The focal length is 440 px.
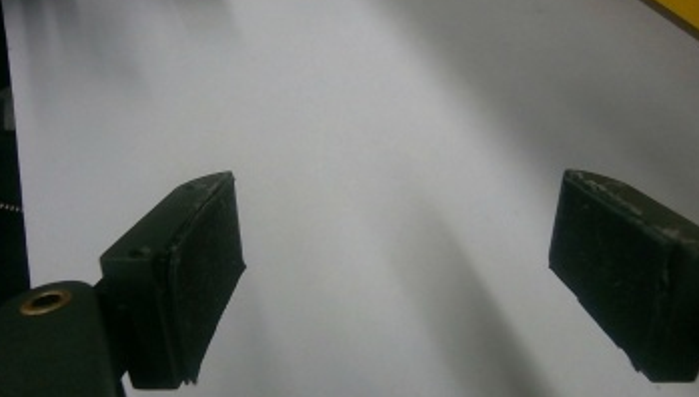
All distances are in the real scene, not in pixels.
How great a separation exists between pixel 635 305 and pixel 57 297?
3.85 inches

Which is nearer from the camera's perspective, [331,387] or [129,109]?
[331,387]

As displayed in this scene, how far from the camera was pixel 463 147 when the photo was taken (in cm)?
17.6

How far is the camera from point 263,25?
240 mm

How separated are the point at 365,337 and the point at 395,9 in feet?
0.54

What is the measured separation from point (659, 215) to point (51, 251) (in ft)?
0.75

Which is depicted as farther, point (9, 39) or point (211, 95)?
point (9, 39)

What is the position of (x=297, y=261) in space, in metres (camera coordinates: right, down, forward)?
(-0.020, 0.024, 0.168)

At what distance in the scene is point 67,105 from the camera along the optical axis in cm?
24.6

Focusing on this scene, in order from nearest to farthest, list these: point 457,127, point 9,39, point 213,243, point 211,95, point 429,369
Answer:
point 213,243, point 429,369, point 457,127, point 211,95, point 9,39

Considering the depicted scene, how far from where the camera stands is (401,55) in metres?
0.21

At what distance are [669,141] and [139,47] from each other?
267 millimetres

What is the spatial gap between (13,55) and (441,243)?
0.29m

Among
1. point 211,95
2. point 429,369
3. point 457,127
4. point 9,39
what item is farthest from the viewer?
point 9,39

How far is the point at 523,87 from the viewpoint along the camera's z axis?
7.22 inches

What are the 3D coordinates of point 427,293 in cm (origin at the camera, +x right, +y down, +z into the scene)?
(2.8, 3.3, 15.1)

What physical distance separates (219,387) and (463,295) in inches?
3.59

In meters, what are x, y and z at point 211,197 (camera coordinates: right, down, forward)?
(-0.028, 0.000, 0.089)

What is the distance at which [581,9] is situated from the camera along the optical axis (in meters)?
0.20

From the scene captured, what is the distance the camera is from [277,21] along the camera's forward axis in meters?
0.24

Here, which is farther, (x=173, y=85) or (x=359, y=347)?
(x=173, y=85)

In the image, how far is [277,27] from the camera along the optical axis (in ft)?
0.78

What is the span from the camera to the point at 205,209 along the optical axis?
0.279 feet
